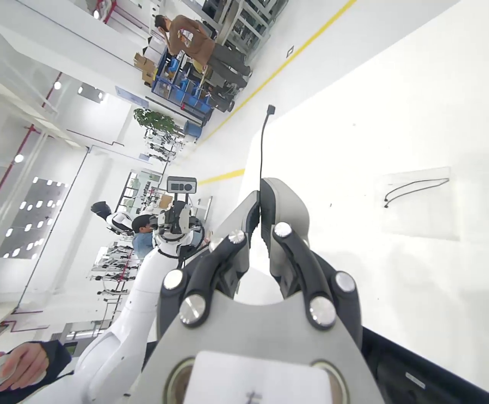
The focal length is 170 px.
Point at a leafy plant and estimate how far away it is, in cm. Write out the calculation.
Pixel: (151, 119)
Endpoints: (154, 130), (159, 112)
Apparent size = √((159 - 154)² + (130 - 112)²) = 19 px
True size ≈ 59.0 cm
Depth = focal length × true size / apparent size = 170 × 59.0 / 19 = 527.9 cm
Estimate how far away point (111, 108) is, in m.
5.645
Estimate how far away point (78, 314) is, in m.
4.473
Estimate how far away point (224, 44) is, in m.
3.617
